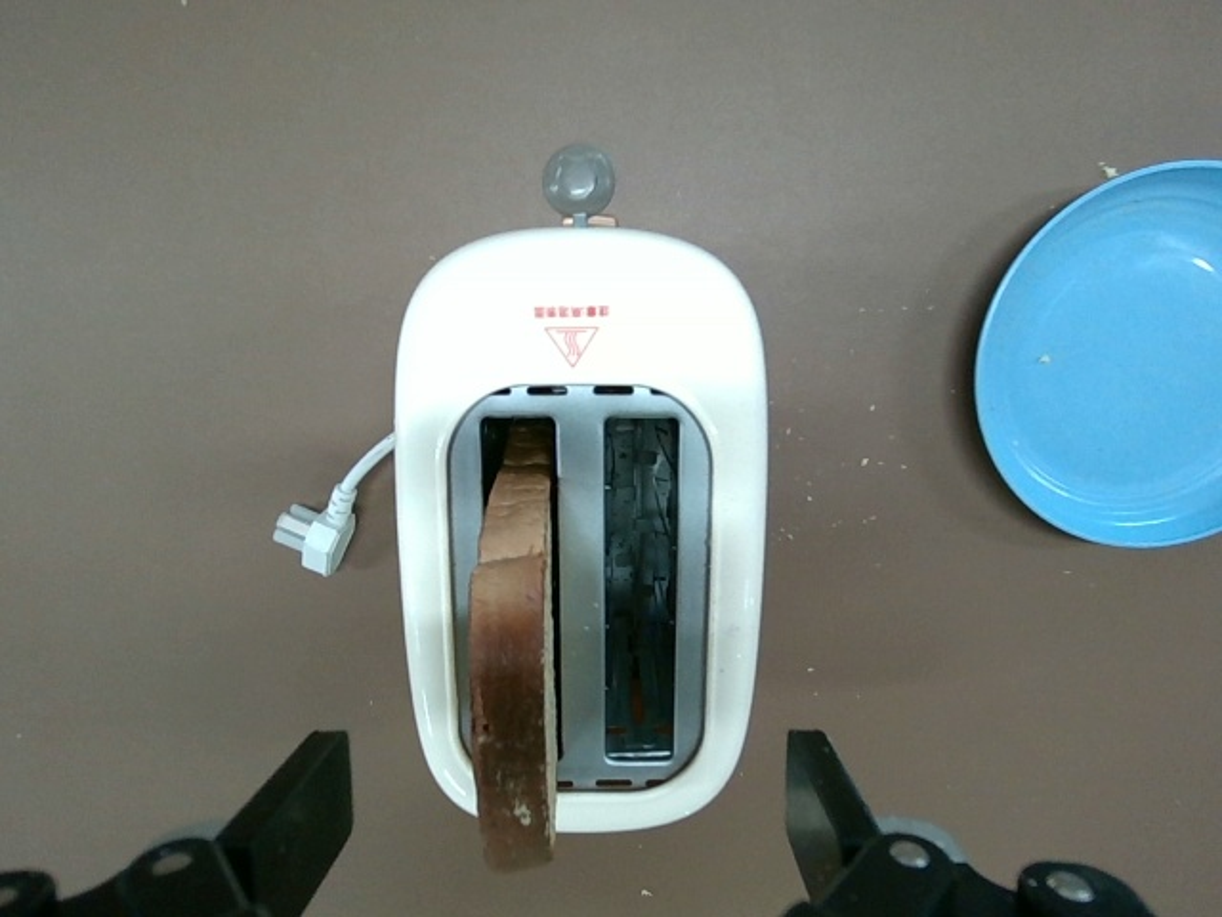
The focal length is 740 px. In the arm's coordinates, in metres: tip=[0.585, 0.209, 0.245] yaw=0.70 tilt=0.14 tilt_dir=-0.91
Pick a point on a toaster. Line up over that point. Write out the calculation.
Toaster: pixel (430, 575)
Spot straight below the gripper: (589, 580)
Gap right in the image ≈ -0.054 m
Gap up in the image ≈ 0.005 m
Image right, in the arm's axes = (cos(yaw), sin(yaw)) = (cos(0.70), sin(0.70)) = (0.765, 0.644)
Image up, in the arm's axes = (-sin(yaw), cos(yaw)) = (-0.644, 0.765)
Move = gap right * image right + gap up * image up = -0.054 * (0.765, 0.644) + 0.005 * (-0.644, 0.765) = (-0.045, -0.031) m
Goal = tip + move = (0.585, 0.209) + (-0.045, -0.031) = (0.540, 0.178) m
Distance to move = sqrt((-0.045)^2 + (-0.031)^2) = 0.055 m
Lined up before moving (within 0.02 m)? 0.055 >= 0.02, so no
